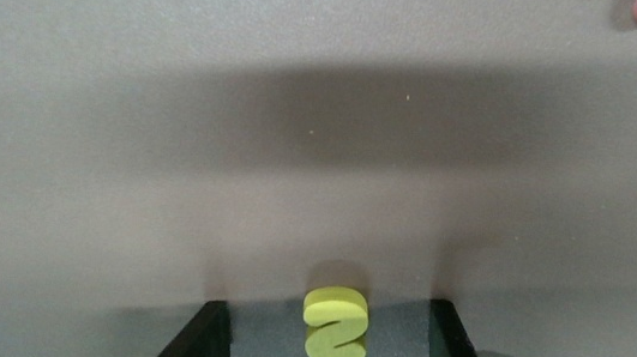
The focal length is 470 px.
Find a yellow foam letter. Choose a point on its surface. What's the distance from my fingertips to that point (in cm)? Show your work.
Where the fingertips would meet: at (327, 321), depth ≈ 16.4 cm
Yellow foam letter: at (335, 310), depth ≈ 13.9 cm
Forward = object depth − fingertip depth = 13.9 − 16.4 = -2.5 cm
Right of the fingertips ≈ 0.4 cm
Down from the fingertips ≈ -1.3 cm
Total distance = √(forward² + right² + down²) = √((-2.5)² + 0.4² + (-1.3)²) = 2.8 cm
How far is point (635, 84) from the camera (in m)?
0.129
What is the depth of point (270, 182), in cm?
13.5
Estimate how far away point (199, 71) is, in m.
0.126
